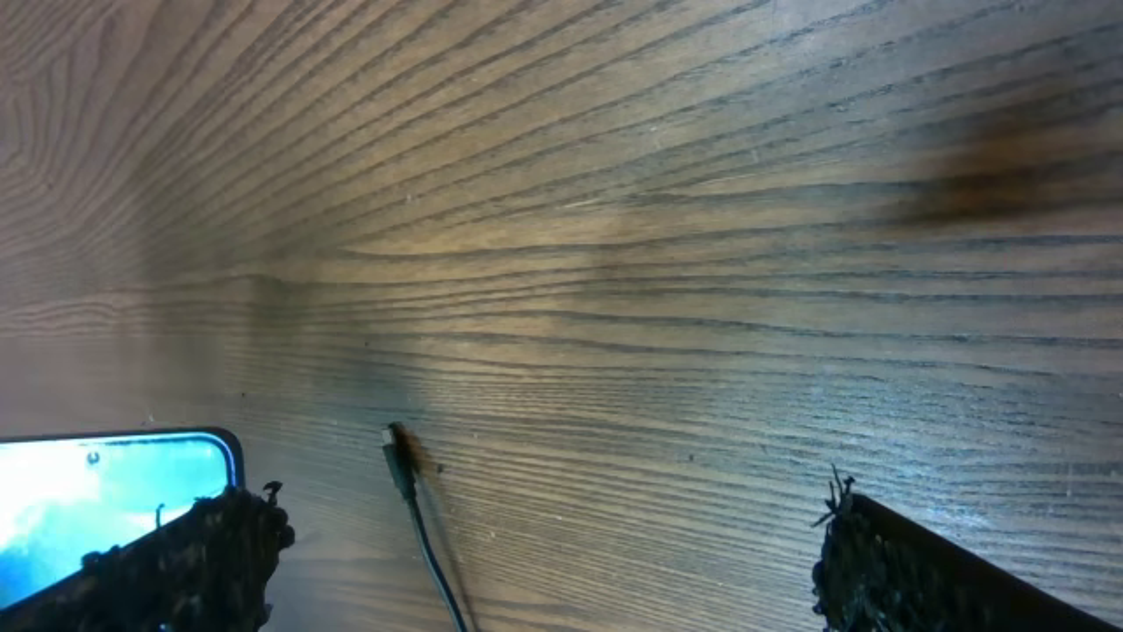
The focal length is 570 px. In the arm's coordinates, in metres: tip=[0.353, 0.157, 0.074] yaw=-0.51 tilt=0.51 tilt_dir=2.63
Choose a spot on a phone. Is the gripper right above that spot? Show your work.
Phone: at (95, 485)
Going straight down, the gripper lands at: (702, 330)
Error right in the picture ≈ -0.150 m
Error up in the picture ≈ -0.046 m
Picture right, in the arm's axes = (cos(yaw), sin(yaw)) = (cos(-0.51), sin(-0.51)) = (0.873, -0.488)
Picture up, in the arm's axes = (-sin(yaw), cos(yaw)) = (0.488, 0.873)
Move = error right * picture right + error up * picture up = -0.150 * (0.873, -0.488) + (-0.046) * (0.488, 0.873) = (-0.153, 0.033) m
Target = tip + move = (0.353, 0.157) + (-0.153, 0.033) = (0.200, 0.190) m
Length of the move = sqrt((-0.153)^2 + 0.033^2) = 0.157 m
Lined up (within 0.02 m)? 0.157 >= 0.02, so no
